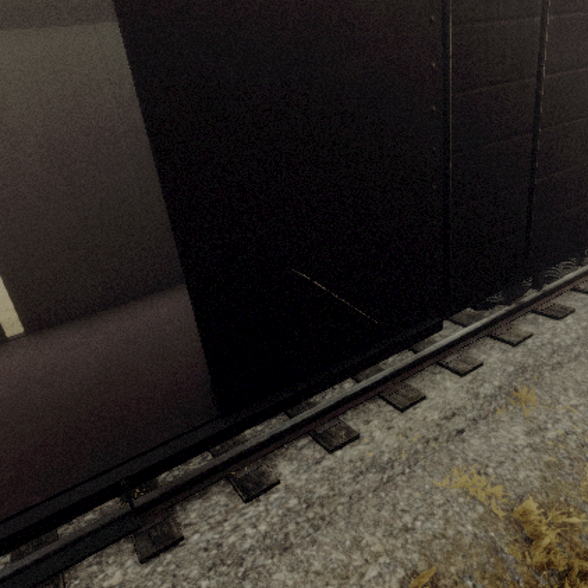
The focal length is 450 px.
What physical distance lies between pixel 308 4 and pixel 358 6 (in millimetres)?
431

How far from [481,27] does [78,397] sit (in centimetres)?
490

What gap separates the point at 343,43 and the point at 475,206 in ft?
7.11

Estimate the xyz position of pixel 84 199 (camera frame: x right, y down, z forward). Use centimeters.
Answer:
(-269, -119, 564)

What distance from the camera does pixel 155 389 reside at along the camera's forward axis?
4.06m

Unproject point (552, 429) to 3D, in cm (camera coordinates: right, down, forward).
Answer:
(278, 148, 487)

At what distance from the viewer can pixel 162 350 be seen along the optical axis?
475cm

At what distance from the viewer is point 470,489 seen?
13.7ft

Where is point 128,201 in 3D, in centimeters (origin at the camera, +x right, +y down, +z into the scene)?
(-222, -123, 594)

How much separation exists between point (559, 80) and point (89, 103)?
526 cm

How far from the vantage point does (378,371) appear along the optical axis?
5.96 metres

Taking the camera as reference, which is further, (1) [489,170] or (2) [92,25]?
(2) [92,25]

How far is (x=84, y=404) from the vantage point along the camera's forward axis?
13.1ft

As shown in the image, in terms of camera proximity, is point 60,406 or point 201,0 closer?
point 201,0

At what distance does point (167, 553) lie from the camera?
3.90 meters

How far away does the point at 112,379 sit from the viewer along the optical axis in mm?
4336

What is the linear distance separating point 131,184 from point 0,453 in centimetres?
365

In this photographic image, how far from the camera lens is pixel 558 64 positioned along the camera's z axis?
464cm

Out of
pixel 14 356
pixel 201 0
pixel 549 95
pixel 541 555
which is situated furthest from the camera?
pixel 14 356

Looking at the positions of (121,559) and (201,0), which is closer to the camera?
(201,0)

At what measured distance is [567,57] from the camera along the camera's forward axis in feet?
15.4

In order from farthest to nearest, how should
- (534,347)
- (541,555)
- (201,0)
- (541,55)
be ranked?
(534,347) → (541,55) → (541,555) → (201,0)

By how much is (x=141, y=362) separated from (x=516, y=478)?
3905mm
